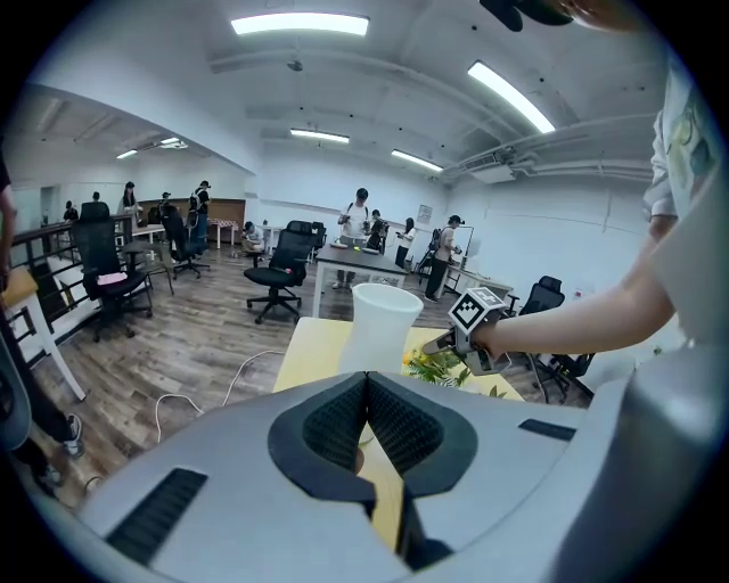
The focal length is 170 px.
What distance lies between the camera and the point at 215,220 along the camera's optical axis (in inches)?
171.12

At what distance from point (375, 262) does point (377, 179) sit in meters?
4.643

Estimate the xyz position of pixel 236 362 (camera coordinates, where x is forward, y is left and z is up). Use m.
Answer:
(1.170, 1.072, -0.619)

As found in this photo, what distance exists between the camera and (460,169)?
148.55 inches

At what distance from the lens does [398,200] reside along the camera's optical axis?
17.408 feet

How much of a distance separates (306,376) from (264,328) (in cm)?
161.7

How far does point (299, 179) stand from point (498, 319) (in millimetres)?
6067

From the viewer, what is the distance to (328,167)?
183.97 inches

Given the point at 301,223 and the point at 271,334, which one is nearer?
the point at 271,334

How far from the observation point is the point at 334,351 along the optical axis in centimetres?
46.8

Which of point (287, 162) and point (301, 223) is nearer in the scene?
point (301, 223)

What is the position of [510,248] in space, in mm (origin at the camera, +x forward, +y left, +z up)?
(3108, -3230, 884)

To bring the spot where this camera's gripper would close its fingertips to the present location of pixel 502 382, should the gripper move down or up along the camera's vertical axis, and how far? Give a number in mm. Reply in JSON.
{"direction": "down", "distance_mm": 257}

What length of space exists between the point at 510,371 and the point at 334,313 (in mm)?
2489

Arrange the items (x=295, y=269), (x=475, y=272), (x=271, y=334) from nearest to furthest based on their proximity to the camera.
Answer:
1. (x=271, y=334)
2. (x=295, y=269)
3. (x=475, y=272)

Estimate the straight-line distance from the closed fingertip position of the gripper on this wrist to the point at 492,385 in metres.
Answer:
0.554

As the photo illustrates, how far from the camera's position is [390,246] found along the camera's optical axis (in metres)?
5.635

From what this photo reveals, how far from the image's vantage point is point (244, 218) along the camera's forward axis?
4828 mm

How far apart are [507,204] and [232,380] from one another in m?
5.622

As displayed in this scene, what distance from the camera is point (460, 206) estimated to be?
4829 mm

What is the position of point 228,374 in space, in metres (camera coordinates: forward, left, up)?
(1.050, 1.066, -0.668)

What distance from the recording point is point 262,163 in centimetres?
426.6

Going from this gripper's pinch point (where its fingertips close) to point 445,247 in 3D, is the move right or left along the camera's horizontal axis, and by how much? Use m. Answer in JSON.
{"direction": "right", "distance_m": 1.637}

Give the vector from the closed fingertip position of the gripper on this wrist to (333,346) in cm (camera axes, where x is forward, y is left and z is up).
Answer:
(37.7, 10.3, -11.9)

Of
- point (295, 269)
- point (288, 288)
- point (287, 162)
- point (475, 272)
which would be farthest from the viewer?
point (287, 162)

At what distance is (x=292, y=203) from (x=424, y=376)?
5.987 metres

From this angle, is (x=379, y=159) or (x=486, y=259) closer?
(x=486, y=259)
